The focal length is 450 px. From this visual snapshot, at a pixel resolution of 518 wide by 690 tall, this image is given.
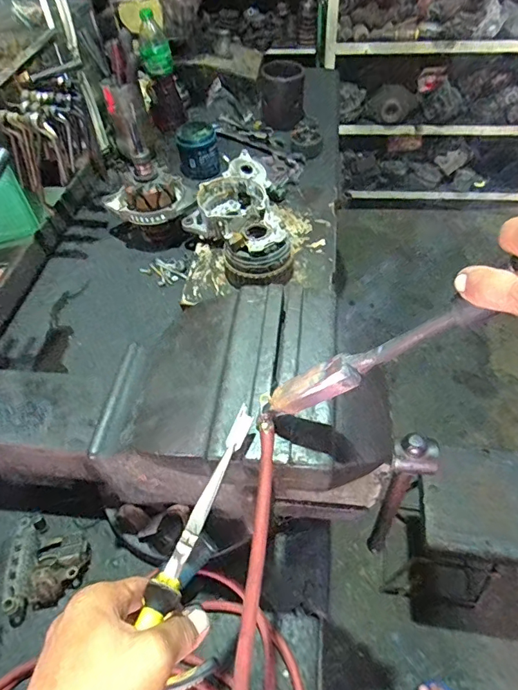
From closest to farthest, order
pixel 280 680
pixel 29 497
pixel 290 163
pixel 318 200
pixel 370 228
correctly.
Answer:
pixel 280 680 < pixel 29 497 < pixel 318 200 < pixel 290 163 < pixel 370 228

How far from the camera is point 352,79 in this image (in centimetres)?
200.1

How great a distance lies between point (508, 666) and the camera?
1175 mm

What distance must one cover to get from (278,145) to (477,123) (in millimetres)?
1509

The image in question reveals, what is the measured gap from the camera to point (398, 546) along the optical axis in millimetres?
1383

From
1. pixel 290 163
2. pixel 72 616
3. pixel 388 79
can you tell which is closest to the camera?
pixel 72 616

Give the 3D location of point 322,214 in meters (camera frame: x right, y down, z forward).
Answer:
(0.136, -0.281, 0.970)

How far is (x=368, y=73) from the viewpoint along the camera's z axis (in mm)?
1977

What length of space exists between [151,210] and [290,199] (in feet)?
1.02

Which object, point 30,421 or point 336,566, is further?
point 336,566

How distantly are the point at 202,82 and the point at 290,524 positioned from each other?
1273 mm

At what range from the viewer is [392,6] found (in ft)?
6.11

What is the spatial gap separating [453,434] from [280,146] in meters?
1.14

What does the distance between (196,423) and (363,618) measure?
45.65 inches

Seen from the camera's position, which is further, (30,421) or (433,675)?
(433,675)

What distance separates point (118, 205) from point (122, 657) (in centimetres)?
82.2

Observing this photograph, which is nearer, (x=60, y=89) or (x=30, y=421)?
(x=30, y=421)

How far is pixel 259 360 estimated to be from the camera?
414 millimetres

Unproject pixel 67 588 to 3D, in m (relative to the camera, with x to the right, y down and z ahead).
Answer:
(-0.235, 0.299, 0.556)

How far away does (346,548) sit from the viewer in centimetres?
135.2

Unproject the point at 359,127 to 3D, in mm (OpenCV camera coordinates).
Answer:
(482, -1043, 2169)

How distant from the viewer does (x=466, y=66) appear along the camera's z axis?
77.73 inches

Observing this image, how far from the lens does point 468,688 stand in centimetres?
115.6
